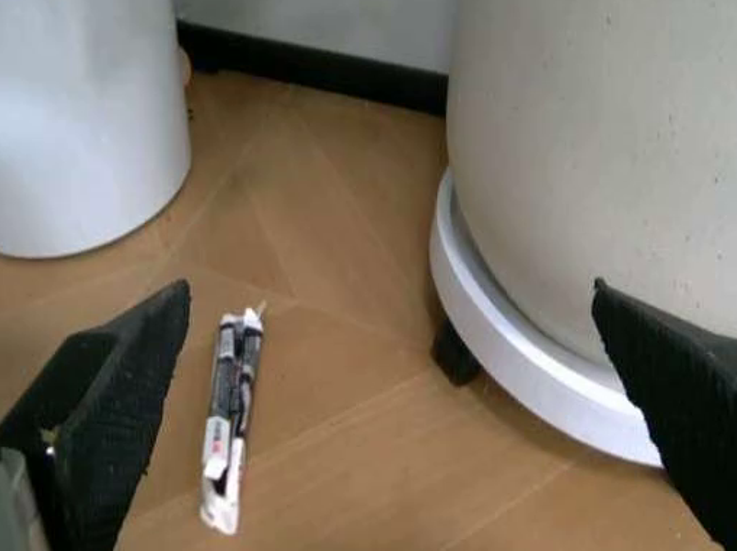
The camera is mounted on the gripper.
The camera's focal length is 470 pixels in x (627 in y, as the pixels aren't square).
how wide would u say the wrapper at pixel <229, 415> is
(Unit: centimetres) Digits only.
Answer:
4
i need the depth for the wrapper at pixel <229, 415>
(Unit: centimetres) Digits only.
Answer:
47
